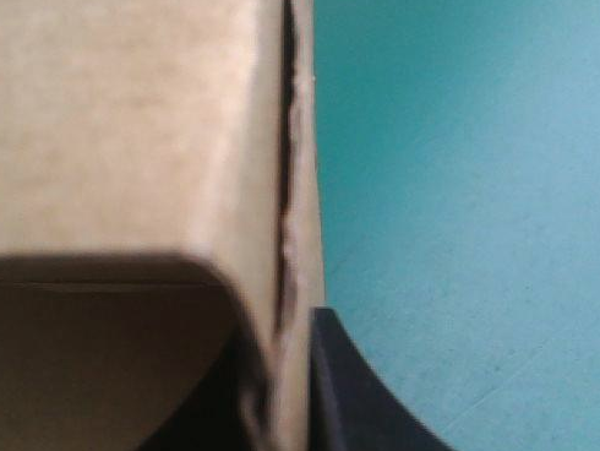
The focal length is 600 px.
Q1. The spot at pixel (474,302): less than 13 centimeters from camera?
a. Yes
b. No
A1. b

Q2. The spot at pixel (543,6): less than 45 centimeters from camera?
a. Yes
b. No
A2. a

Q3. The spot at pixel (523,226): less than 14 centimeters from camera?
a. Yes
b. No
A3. b

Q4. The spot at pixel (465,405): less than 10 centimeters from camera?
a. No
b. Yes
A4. a

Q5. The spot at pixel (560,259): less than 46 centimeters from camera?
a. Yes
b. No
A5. a

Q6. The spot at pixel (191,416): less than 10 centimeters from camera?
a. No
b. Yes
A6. b

